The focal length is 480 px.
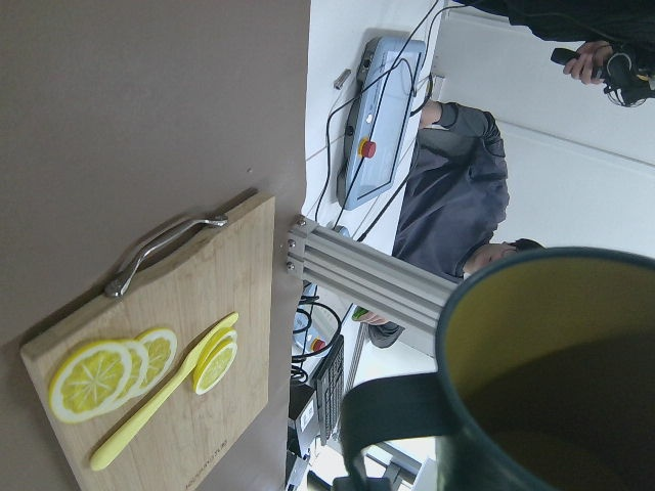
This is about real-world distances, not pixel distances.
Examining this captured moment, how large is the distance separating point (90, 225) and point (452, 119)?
1.35m

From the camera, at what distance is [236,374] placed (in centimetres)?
52.7

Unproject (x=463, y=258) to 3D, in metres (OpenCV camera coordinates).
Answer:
(0.443, 0.033, 1.561)

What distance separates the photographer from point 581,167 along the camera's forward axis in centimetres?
214.6

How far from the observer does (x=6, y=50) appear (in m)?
0.22

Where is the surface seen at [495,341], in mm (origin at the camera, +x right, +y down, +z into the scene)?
(54, 30, 152)

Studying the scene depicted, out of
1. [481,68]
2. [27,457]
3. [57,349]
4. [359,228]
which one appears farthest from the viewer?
[481,68]

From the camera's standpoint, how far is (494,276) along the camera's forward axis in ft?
0.46

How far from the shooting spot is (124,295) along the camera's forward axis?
1.074 feet

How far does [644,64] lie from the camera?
0.99m

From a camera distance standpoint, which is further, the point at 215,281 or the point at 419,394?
the point at 215,281

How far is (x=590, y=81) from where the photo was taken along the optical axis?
1.03m

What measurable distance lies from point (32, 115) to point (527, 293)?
0.805 ft

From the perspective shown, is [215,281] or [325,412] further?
[325,412]

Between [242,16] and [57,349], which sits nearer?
[57,349]

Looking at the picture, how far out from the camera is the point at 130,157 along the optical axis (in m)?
0.30

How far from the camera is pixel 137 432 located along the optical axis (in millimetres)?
385

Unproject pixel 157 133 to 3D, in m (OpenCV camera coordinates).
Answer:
(-0.114, -0.077, 0.317)

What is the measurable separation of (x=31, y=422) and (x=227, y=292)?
0.18m

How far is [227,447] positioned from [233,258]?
0.938 feet

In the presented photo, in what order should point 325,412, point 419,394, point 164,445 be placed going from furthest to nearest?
point 325,412, point 164,445, point 419,394

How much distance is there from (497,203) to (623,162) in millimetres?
927

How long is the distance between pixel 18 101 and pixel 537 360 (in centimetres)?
25.8
